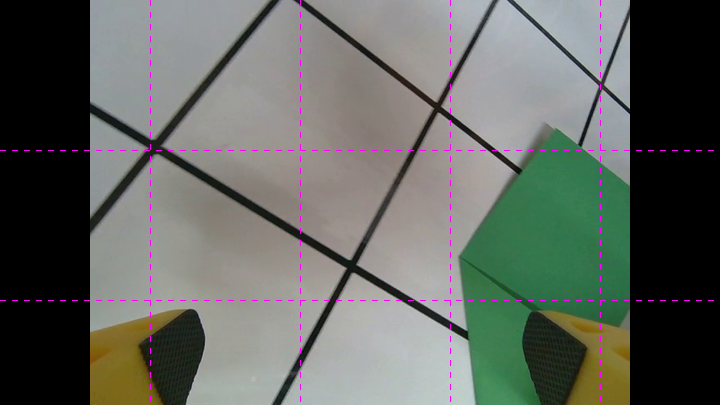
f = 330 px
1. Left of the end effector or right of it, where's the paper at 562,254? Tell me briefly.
From what I can see, right.
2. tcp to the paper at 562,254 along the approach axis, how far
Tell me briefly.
That'd be 99 mm.
